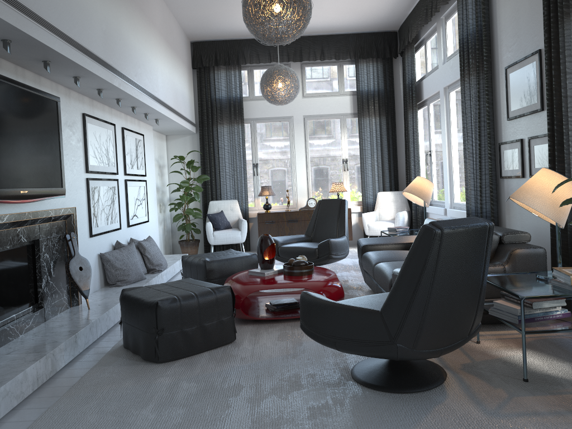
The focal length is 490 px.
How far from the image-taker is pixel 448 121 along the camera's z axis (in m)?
6.03

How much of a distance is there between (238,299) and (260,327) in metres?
0.25

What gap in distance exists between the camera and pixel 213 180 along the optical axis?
7.68 metres

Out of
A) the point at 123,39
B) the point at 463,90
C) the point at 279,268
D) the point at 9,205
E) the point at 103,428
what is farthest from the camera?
the point at 463,90

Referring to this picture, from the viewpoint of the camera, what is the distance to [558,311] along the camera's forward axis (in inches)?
98.9

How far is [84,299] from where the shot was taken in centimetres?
408

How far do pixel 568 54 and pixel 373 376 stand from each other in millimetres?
2440

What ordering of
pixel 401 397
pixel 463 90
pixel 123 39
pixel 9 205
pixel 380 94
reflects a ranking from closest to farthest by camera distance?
pixel 401 397
pixel 9 205
pixel 123 39
pixel 463 90
pixel 380 94

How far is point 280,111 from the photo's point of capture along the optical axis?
781cm

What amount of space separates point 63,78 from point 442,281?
309 centimetres

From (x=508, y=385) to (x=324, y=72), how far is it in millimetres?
6206

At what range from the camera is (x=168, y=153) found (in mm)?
7814

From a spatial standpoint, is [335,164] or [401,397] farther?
[335,164]

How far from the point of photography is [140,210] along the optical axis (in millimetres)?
5829

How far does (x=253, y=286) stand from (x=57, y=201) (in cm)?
162

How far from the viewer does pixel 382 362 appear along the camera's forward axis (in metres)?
2.54

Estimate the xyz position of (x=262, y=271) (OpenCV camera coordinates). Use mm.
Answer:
(-187, 603, 3900)

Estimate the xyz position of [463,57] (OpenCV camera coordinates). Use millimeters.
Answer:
(1810, -1398, 5036)

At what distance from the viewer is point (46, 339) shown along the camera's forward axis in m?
2.98

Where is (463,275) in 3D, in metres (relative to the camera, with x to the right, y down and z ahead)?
(0.76, 0.35, 2.12)

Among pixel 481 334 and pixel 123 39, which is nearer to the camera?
pixel 481 334

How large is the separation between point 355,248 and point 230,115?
280 cm

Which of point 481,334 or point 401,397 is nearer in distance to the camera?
point 401,397
